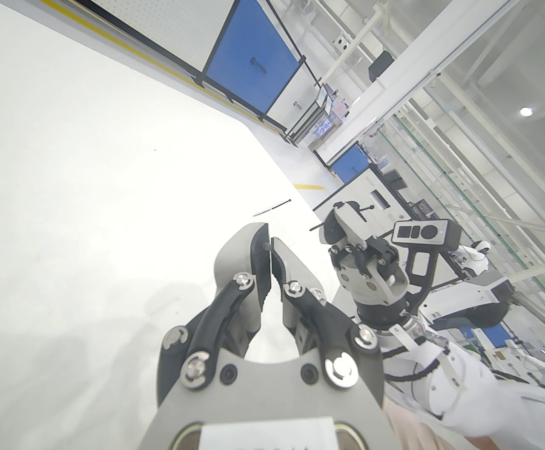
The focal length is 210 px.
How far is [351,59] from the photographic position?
347.7cm

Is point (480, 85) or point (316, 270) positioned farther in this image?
point (480, 85)

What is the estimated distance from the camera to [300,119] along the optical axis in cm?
343.8

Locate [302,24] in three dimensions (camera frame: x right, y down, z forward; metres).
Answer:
(0.580, -3.712, 3.269)

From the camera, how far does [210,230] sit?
0.859 ft

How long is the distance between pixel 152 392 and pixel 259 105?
3140mm

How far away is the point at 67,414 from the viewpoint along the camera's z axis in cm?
10.1

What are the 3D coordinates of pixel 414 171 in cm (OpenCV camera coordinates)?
(288.0, -132.6, 379.4)

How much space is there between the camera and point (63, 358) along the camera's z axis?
0.114m

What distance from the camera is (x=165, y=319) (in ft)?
0.543

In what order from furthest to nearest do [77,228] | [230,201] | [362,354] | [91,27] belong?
[91,27] → [230,201] → [77,228] → [362,354]

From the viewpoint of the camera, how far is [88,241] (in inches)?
6.26

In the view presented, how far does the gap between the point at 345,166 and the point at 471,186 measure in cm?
227.9

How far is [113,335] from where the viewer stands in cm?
13.7

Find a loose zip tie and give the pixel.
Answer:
(273,208)

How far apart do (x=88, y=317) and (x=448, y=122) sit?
16.865 feet

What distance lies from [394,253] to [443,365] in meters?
0.126

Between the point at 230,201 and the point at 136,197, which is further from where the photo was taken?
the point at 230,201
